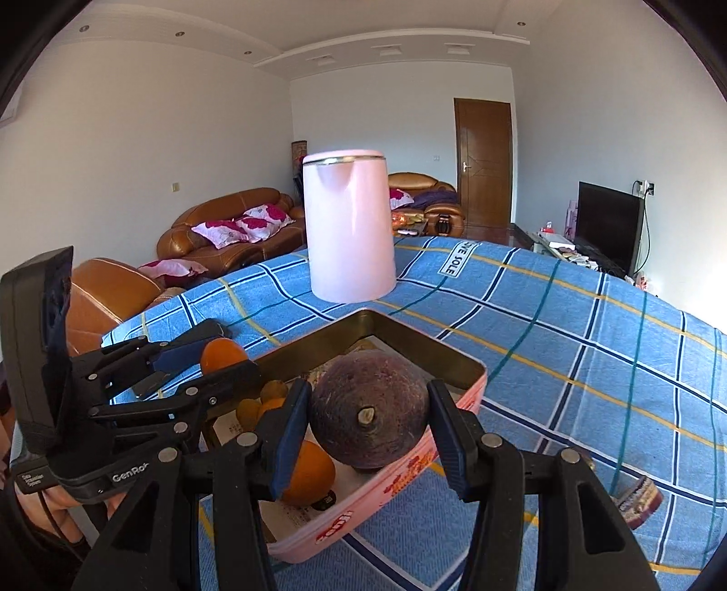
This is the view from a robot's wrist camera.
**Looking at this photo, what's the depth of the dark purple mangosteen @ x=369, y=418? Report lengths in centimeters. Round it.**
roughly 9 cm

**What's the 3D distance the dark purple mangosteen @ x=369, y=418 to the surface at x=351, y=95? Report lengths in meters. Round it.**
roughly 4.67 m

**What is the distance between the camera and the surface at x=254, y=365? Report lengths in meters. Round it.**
roughly 0.16 m

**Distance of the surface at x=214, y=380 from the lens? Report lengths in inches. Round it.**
roughly 5 in

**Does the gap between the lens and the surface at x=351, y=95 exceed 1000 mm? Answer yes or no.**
yes

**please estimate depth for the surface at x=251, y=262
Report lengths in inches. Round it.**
roughly 80 in

